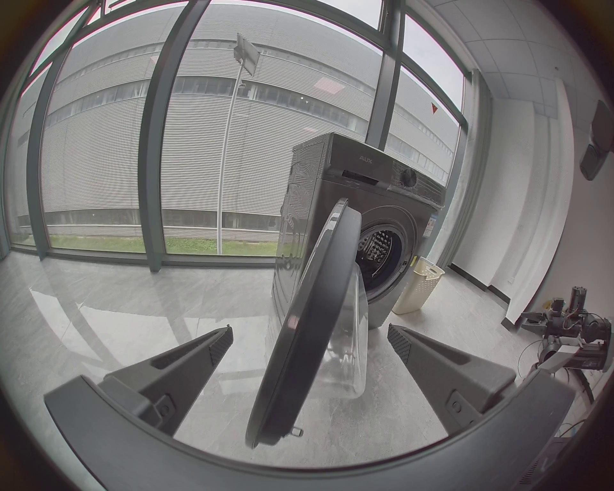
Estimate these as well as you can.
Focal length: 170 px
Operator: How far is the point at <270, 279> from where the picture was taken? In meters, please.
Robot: 1.121 m
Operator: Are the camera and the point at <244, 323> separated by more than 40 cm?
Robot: yep
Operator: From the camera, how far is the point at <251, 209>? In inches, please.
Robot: 43.3 in
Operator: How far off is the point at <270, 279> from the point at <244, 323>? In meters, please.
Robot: 0.401 m
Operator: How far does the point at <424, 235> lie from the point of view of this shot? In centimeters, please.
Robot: 62.7 cm
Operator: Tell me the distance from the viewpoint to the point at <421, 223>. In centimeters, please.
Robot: 58.4 cm
